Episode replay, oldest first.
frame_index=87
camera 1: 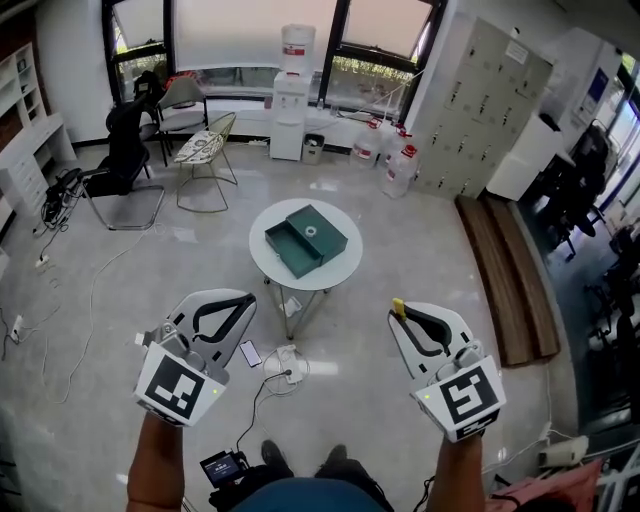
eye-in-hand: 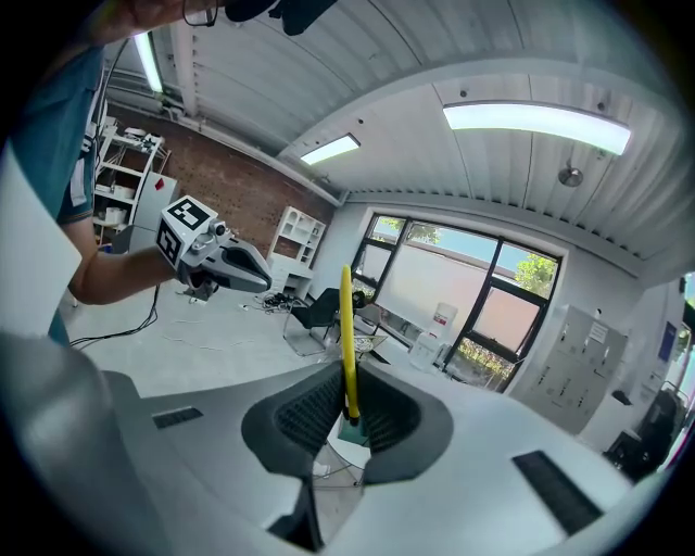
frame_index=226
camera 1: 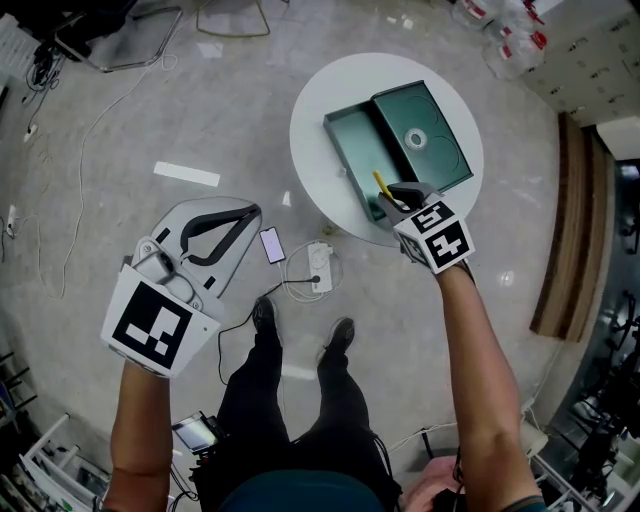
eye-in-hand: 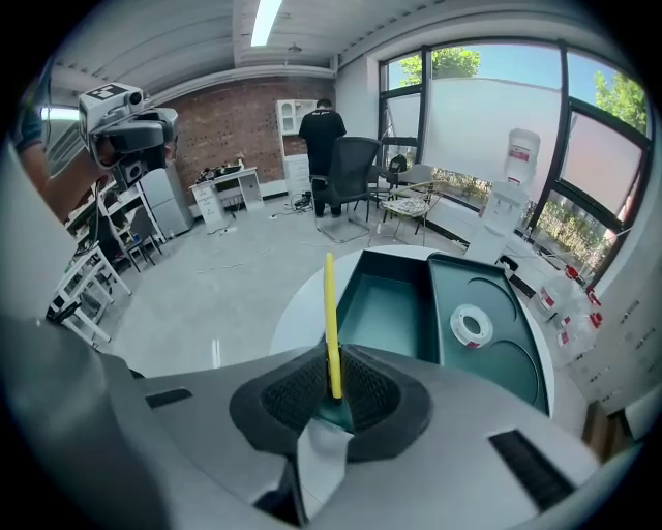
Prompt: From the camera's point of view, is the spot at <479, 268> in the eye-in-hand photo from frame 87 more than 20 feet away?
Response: no

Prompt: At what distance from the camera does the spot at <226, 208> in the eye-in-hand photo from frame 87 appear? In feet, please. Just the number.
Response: 10.8

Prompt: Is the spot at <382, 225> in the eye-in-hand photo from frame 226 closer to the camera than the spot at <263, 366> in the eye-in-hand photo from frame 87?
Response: no

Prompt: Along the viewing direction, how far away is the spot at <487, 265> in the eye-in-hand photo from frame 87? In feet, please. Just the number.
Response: 8.0

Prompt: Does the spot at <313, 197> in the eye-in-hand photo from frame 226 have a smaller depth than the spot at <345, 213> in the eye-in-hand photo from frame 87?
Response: yes

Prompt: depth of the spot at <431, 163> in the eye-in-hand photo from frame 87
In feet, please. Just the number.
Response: 6.9

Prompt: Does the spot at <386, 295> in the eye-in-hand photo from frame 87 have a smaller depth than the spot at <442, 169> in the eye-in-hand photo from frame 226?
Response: no

